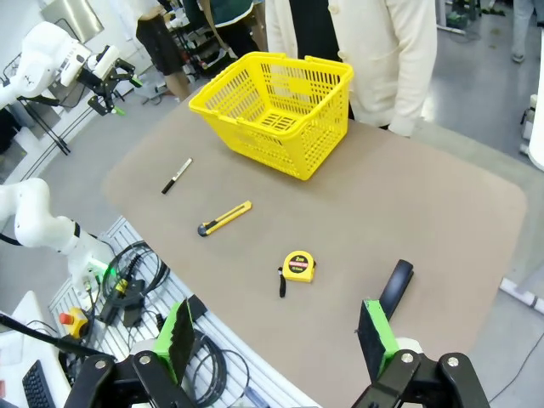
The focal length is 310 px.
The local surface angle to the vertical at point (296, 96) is 6 degrees.
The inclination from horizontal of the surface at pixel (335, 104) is 78 degrees.
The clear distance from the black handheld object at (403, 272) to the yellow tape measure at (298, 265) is 5 in.
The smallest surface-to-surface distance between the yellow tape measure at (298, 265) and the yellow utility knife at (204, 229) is 7 in.
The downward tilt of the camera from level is 50 degrees.
